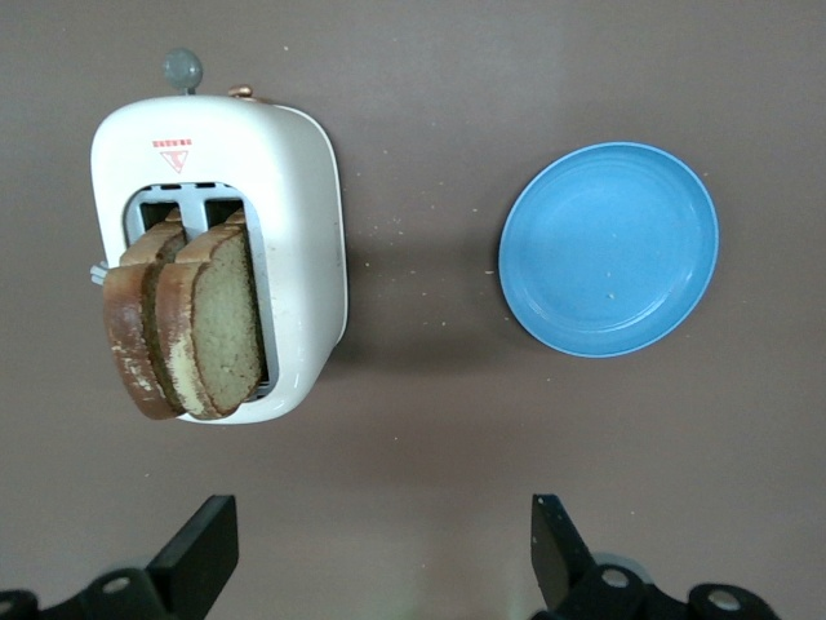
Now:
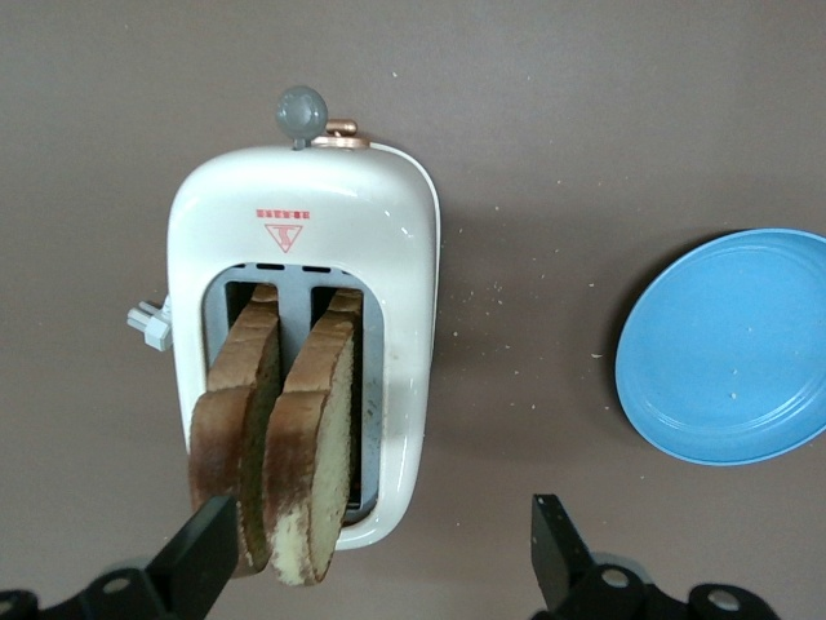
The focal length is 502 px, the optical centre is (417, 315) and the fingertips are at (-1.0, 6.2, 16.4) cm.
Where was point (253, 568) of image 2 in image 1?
[168, 403]
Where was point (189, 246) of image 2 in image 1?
[105, 176]
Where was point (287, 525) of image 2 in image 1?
[177, 351]
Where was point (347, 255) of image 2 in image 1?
[224, 170]
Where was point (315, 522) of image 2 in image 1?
[203, 355]
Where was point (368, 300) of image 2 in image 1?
[247, 206]
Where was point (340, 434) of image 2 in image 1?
[237, 313]
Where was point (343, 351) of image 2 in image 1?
[228, 244]
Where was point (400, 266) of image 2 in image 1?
[267, 177]
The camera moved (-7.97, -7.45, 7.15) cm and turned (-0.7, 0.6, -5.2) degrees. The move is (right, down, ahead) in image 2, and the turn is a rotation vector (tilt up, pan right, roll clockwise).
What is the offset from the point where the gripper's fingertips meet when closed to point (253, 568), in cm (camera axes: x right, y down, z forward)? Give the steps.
In image 1: (168, 403)
Lens distortion: small
With the camera's turn undone = (168, 403) rotated by (0.7, -0.6, 5.2) degrees = (155, 374)
Parallax in y = 374 - 568 = -194 px
Pixels from centre = 374 - 315 = 59 px
Depth = (focal length * move down - pixels from centre * move ahead) / parallax = (502 * (-7.45) - 59 * 7.15) / (-194) = (-3739.9 - 421.85) / (-194) = -4161.75 / (-194) = 21.5 cm
Right of the camera: about -7.1 cm
Down from the camera: about 11.0 cm
From the fingertips = (right, down, depth) - fingertips = (-7.1, 11.0, 21.5) - (-1.0, 6.2, 16.4) = (-6.1, 4.8, 5.1) cm
Would the fingertips close on that exact spot? no
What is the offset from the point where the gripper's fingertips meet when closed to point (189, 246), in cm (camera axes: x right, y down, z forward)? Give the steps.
In image 1: (105, 176)
Lens distortion: small
With the camera's turn undone = (105, 176) rotated by (0.7, -0.6, 5.2) degrees = (111, 140)
Parallax in y = 140 - 246 = -106 px
Pixels from centre = 140 - 315 = -175 px
Depth = (focal length * move down - pixels from centre * move ahead) / parallax = (502 * (-7.45) - (-175) * 7.15) / (-106) = (-3739.9 - (-1251.25)) / (-106) = -2488.65 / (-106) = 23.5 cm
Right of the camera = (x - centre x) * depth / focal length = (189 - 417) * 23.5 / 502 = -10.7 cm
Down from the camera = (y - centre y) * depth / focal length = (246 - 315) * 23.5 / 502 = -3.2 cm
From the fingertips = (right, down, depth) - fingertips = (-10.7, -3.2, 23.5) - (-1.0, 6.2, 16.4) = (-9.7, -9.4, 7.1) cm
Would the fingertips close on that exact spot? no
